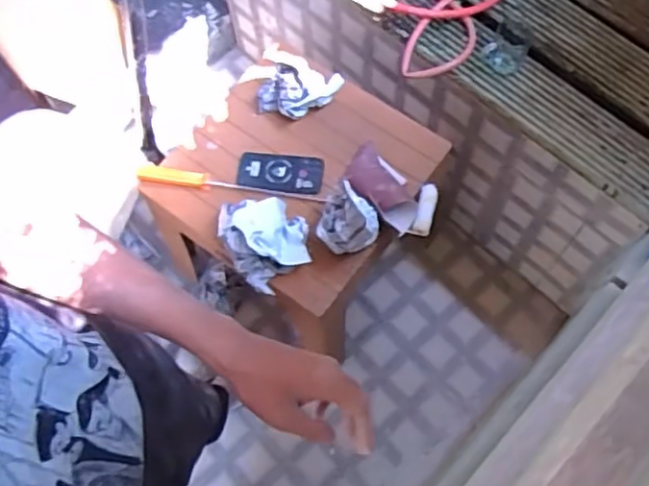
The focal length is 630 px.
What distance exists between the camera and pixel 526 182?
134.0 cm

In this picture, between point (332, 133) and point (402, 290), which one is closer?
point (332, 133)

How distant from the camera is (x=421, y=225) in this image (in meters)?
1.209

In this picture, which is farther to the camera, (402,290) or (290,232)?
(402,290)

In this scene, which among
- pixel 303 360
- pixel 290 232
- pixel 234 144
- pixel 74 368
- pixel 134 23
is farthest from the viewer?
pixel 234 144

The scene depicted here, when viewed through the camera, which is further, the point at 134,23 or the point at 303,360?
the point at 134,23

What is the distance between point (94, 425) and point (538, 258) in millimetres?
1285

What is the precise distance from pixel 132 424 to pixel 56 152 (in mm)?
924

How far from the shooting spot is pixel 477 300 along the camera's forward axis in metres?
1.644

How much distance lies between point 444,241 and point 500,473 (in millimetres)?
1052

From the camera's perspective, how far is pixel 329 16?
1475 millimetres

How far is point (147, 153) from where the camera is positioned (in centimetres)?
131.2

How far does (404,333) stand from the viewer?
163.2 centimetres

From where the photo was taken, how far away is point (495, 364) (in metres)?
1.578

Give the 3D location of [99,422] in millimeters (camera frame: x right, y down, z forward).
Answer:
(-167, 133, 480)

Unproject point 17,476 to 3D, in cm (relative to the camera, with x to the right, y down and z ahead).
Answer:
(-17.6, 13.4, 37.2)

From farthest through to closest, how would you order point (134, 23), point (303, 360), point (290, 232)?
1. point (290, 232)
2. point (134, 23)
3. point (303, 360)

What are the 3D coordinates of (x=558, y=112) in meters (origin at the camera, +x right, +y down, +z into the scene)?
(0.465, -0.259, 1.241)

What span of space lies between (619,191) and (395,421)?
2.524 ft

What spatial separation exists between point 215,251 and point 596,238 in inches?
31.24

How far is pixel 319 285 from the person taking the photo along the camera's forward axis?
1.181m

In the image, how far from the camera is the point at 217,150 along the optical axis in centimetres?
129.3

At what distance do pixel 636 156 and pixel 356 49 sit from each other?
26.21 inches
